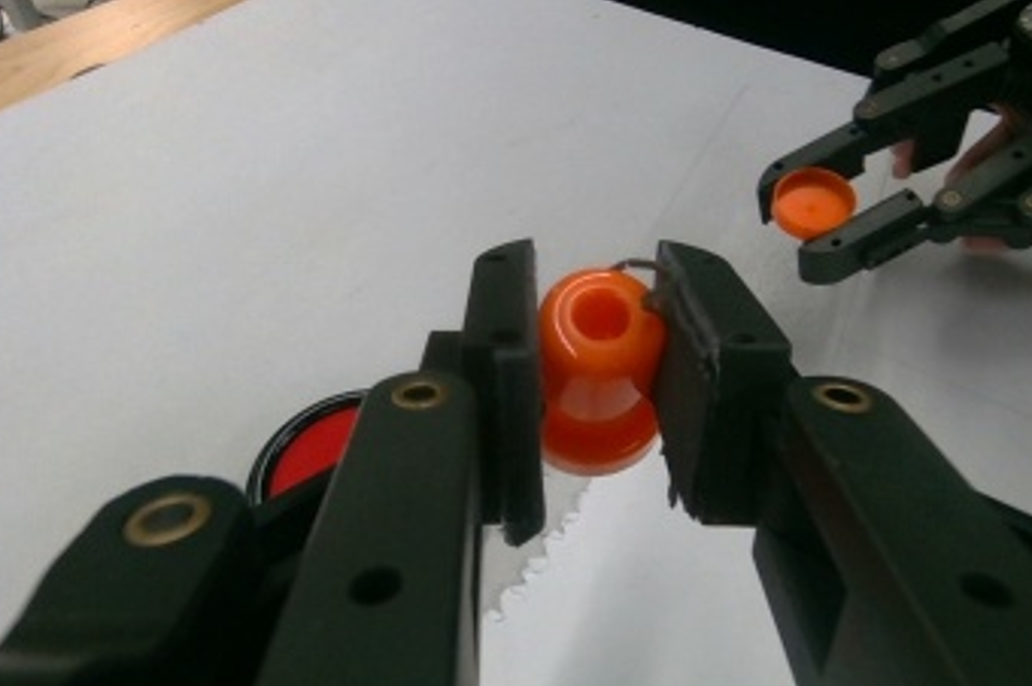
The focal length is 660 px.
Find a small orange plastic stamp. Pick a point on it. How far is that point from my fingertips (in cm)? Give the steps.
Where the fingertips would meet: pixel (578, 332), depth: about 10.8 cm
Small orange plastic stamp: pixel (599, 332), depth: about 10.1 cm
Ahead = object depth - fingertip depth = 10.1 - 10.8 = -0.7 cm
Right of the fingertips: about 0.3 cm
Down from the fingertips: about 0.0 cm
Total distance = sqrt(ahead^2 + right^2 + down^2) = sqrt((-0.7)^2 + 0.3^2 + 0.0^2) = 0.8 cm
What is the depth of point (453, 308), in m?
0.26
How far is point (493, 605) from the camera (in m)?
0.18
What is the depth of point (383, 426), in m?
0.07
